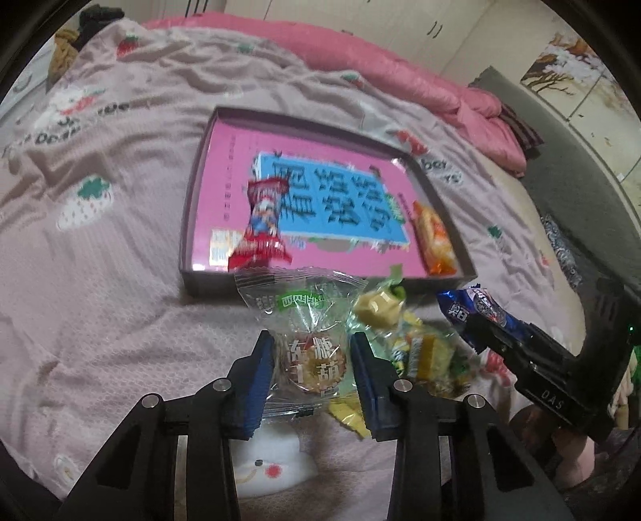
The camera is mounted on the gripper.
depth reading for the surface at (x=184, y=268) (m): 0.134
Euclidean distance the surface at (x=327, y=215) to the surface at (x=427, y=126) (m): 0.492
proximity winner the surface at (x=427, y=126) vs the surface at (x=233, y=193): surface at (x=233, y=193)
closer: the surface at (x=151, y=192) or the surface at (x=327, y=215): surface at (x=151, y=192)
camera-to-surface at (x=178, y=229) distance (m): 0.172
viewer distance to the surface at (x=261, y=240) (m): 0.147
line length the surface at (x=261, y=240) to the surface at (x=178, y=229) (m): 0.081
